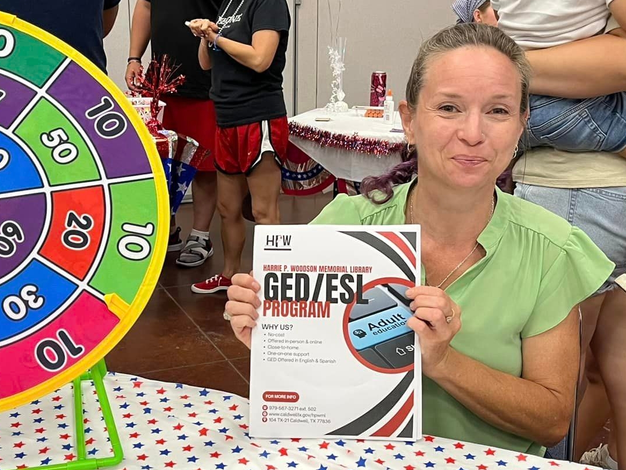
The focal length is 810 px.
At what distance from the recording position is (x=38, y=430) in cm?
124

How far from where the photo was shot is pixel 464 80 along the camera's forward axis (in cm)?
130

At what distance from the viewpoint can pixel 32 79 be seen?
1.08 meters

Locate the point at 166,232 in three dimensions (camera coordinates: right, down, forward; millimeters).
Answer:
(-203, -3, 1119)

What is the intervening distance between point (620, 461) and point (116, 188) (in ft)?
4.80

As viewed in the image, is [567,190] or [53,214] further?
[567,190]

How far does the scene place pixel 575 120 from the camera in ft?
5.71

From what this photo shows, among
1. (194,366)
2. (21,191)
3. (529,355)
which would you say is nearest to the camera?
(21,191)

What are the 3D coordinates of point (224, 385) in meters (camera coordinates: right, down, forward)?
(-0.34, 0.58, 3.08)

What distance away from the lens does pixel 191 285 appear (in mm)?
4234

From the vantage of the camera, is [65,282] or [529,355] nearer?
[65,282]

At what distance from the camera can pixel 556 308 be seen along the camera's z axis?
133cm

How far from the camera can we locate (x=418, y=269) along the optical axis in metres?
1.13

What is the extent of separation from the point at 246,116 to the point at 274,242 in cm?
261

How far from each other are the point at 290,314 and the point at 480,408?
0.36 metres

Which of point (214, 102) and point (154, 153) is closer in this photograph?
point (154, 153)

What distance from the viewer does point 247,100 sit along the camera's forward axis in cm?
364

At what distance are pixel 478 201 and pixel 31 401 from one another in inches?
30.8

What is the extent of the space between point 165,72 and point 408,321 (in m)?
3.35

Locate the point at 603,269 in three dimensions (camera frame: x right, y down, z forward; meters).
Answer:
(0.48, 0.06, 1.35)

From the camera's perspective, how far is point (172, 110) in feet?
14.5

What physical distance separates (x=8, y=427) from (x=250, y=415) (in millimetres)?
392

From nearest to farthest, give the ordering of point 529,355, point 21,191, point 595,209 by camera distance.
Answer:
point 21,191 → point 529,355 → point 595,209
